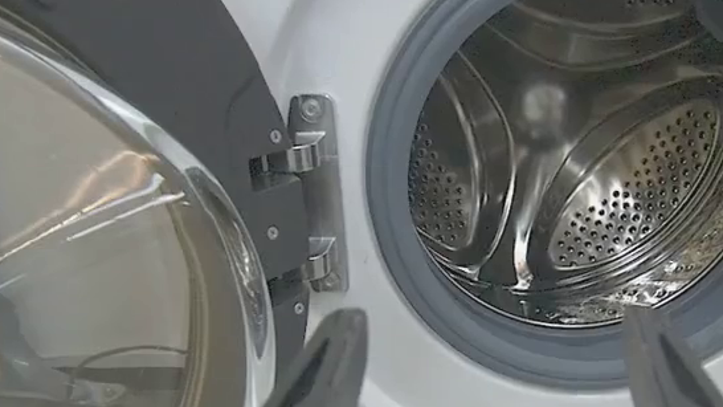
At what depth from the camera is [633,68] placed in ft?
2.386

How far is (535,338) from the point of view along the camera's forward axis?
50.6 cm

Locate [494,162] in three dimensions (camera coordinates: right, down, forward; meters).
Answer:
(0.165, -0.053, 0.818)

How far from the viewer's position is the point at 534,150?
0.806 meters

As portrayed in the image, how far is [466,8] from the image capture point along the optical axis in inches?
16.59

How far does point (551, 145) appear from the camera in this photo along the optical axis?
0.800 metres

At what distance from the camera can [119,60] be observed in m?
0.327

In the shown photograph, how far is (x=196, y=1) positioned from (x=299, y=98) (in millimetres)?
113

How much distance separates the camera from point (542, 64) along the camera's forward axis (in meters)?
0.775

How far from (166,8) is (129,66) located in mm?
35

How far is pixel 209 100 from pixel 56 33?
3.07 inches

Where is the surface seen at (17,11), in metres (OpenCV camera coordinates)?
(-0.133, -0.074, 0.296)

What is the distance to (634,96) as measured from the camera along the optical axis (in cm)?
73.1

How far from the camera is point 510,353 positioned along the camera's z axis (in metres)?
0.490

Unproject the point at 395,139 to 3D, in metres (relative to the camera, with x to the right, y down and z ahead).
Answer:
(0.023, -0.043, 0.455)
